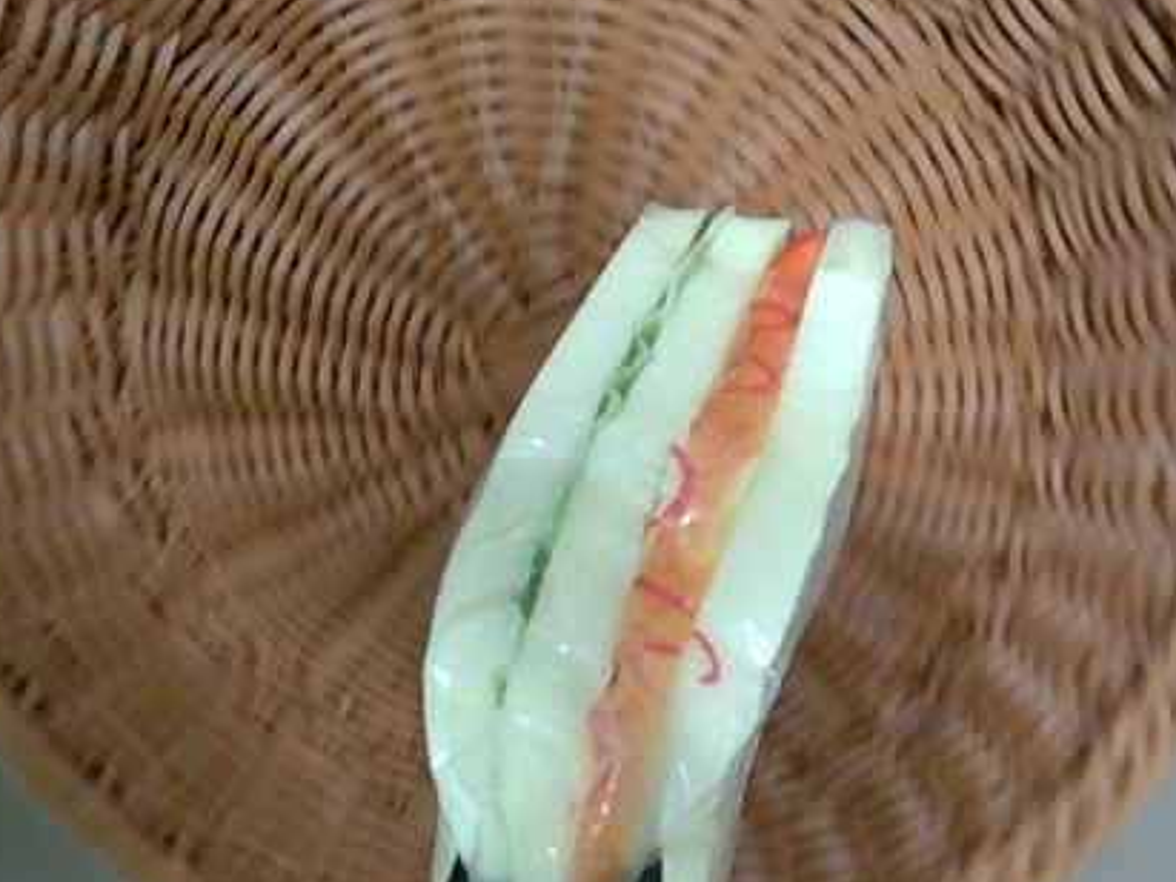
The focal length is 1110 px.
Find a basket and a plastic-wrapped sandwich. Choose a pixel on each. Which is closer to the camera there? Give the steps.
Basket: pixel (253, 133), depth ~ 24.8 cm
Plastic-wrapped sandwich: pixel (659, 511), depth ~ 14.8 cm
Comparison: 14.8 < 24.8
Closer: plastic-wrapped sandwich
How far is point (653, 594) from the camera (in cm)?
14.4
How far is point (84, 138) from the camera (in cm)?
24.2
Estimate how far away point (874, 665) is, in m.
0.266
